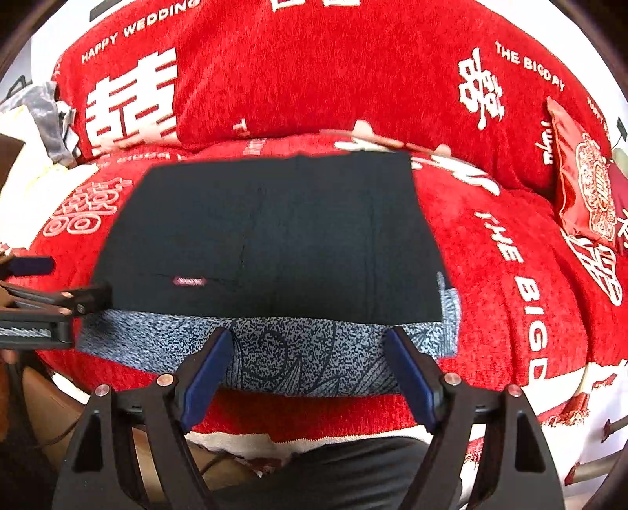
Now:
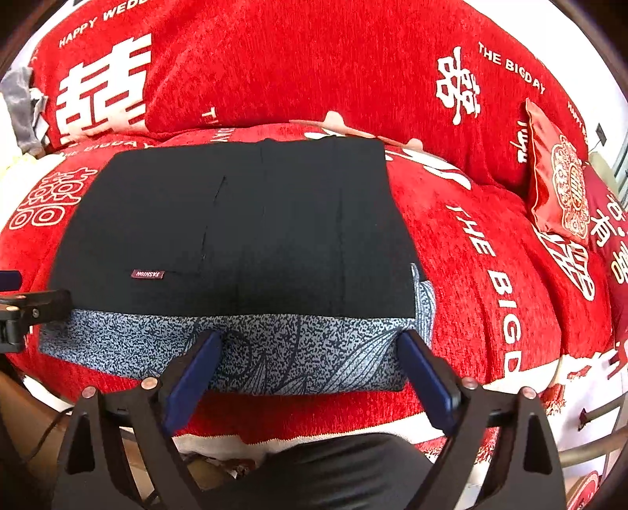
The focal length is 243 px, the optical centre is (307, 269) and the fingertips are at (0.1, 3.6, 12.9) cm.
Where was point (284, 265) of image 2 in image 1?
[320, 273]
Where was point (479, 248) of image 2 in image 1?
[507, 254]
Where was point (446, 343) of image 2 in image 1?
[472, 349]
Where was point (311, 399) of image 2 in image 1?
[342, 402]
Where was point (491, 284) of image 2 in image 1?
[518, 290]
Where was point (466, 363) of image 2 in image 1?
[491, 369]
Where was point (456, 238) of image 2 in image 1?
[484, 245]
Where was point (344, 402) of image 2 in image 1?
[372, 405]
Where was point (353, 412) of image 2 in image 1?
[379, 415]
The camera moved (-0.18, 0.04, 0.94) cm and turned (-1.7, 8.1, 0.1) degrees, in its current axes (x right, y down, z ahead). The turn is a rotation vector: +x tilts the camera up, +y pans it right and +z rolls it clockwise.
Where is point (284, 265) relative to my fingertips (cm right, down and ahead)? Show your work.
Match in image 1: (320, 273)
Lens distortion: small
Without the rotation = (320, 273) rotated by (1.7, -8.1, -0.1) degrees = (286, 266)
Parallax in x = 286 − 284 = 2 px, too small to triangulate
Depth by eye ≈ 13.9 cm
Right of the camera = (x − centre x) × depth ÷ focal length = (284 − 307) × 13.9 ÷ 243 = -1.3 cm
Down from the camera = (y − centre y) × depth ÷ focal length = (265 − 269) × 13.9 ÷ 243 = -0.2 cm
From the fingertips = (right, down, depth) − fingertips = (-1.3, -0.2, 13.9) − (0.1, 3.6, 12.9) = (-1.4, -3.8, 1.0) cm
Between the fingers? no
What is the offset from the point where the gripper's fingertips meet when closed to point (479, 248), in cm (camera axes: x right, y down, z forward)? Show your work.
Match in image 1: (507, 254)
Lens distortion: too large to triangulate
Depth by eye ≈ 24.9 cm
Right of the camera ≈ 21.8 cm
Down from the camera ≈ -2.7 cm
From the fingertips = (right, down, depth) − fingertips = (21.8, -2.7, 24.9) − (0.1, 3.6, 12.9) = (21.7, -6.3, 12.0) cm
Between the fingers? no
